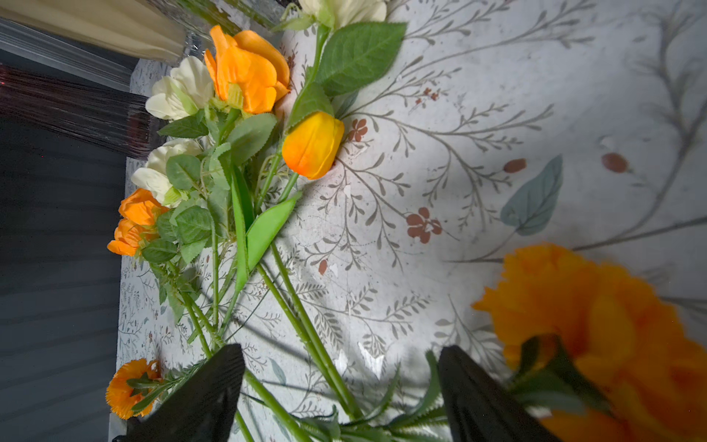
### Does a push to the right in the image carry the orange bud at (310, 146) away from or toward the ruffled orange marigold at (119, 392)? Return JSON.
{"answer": "away from"}

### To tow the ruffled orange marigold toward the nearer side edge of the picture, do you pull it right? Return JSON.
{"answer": "no"}

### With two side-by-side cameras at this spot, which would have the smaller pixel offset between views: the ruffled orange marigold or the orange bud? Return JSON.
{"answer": "the ruffled orange marigold"}

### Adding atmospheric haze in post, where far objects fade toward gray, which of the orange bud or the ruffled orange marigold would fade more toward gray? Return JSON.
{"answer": "the ruffled orange marigold"}

